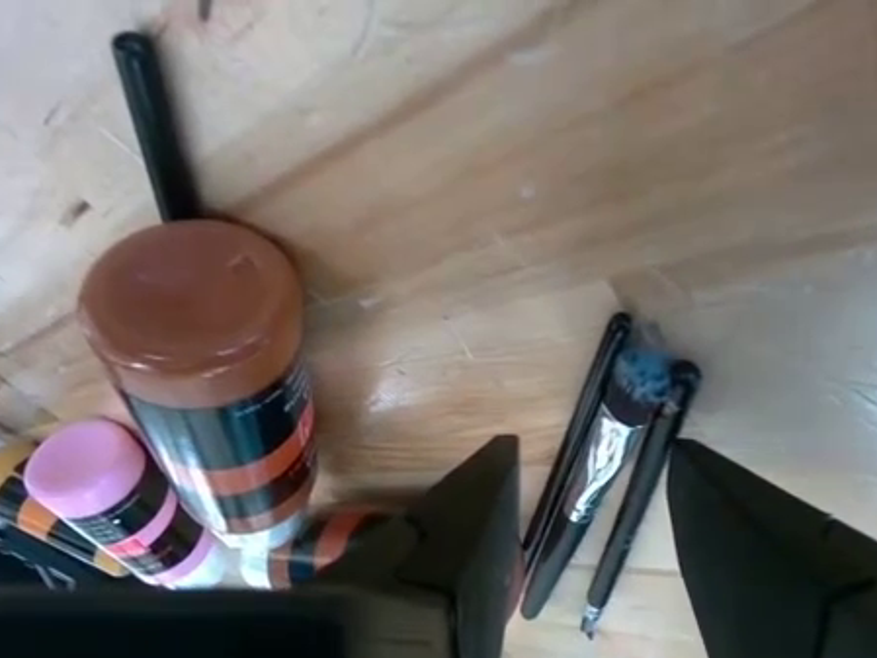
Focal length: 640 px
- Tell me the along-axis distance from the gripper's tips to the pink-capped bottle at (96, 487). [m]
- 0.089 meters
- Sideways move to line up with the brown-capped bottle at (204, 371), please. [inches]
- 2.5 inches to the left
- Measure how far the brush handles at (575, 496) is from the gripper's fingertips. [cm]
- 2.4 centimeters
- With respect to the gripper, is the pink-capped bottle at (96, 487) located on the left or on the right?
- left
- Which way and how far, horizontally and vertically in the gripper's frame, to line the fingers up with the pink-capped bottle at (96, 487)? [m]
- 0.160 meters to the left, 0.062 meters down
